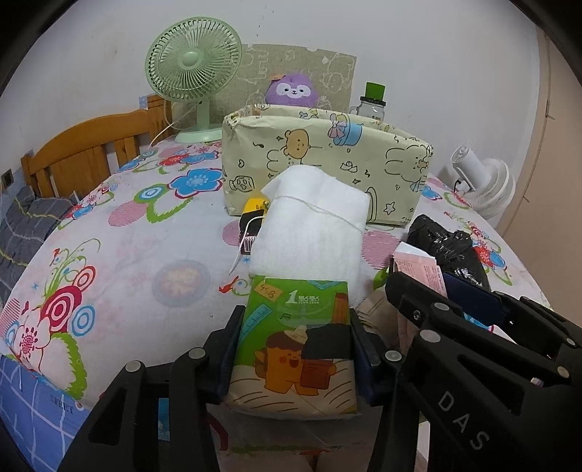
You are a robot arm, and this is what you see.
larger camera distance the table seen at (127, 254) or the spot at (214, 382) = table seen at (127, 254)
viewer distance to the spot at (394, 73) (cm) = 49
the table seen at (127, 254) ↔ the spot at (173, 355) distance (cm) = 11
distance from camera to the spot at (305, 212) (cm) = 14
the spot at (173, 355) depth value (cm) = 11
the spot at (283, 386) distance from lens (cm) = 8
